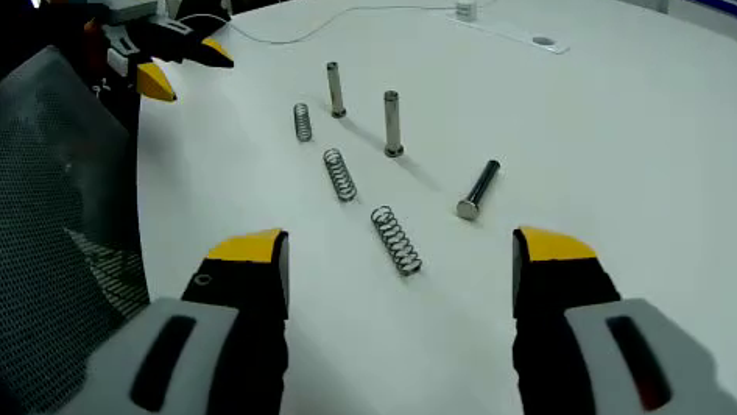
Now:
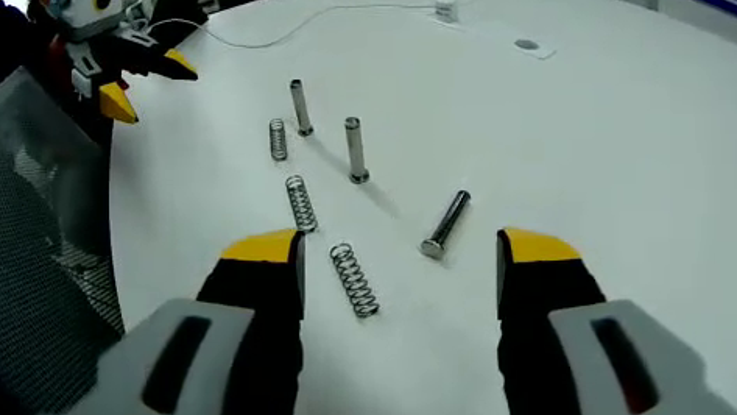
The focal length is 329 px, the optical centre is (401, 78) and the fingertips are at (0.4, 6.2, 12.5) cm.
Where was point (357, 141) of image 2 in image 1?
[394, 116]
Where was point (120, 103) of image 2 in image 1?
[159, 81]
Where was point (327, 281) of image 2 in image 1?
[367, 244]
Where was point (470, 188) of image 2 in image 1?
[498, 160]
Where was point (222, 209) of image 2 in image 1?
[250, 187]
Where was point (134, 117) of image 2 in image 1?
[172, 95]
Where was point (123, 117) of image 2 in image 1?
[160, 95]
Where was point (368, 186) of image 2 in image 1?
[403, 159]
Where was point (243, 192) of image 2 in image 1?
[271, 171]
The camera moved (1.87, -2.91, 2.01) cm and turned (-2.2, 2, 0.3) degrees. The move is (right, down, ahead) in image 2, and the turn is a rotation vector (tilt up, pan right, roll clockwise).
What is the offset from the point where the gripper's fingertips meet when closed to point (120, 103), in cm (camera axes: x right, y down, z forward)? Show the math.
Same point in image 1: (159, 81)
Lens distortion: too large to triangulate
Depth by eye ≈ 20.2 cm
Right of the camera ≈ -23.7 cm
Down from the camera ≈ 2.2 cm
From the fingertips = (right, down, depth) - fingertips = (-23.7, 2.2, 20.2) - (0.4, 6.2, 12.5) = (-24.1, -4.0, 7.7) cm
Between the fingers? no
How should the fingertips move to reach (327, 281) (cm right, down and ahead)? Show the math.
Same point in image 1: (367, 244)
Lens distortion: too large to triangulate
Depth by eye ≈ 18.1 cm
Right of the camera ≈ -4.8 cm
Down from the camera ≈ 13.2 cm
From the fingertips = (right, down, depth) - fingertips = (-4.8, 13.2, 18.1) - (0.4, 6.2, 12.5) = (-5.2, 7.0, 5.6) cm
Between the fingers? no
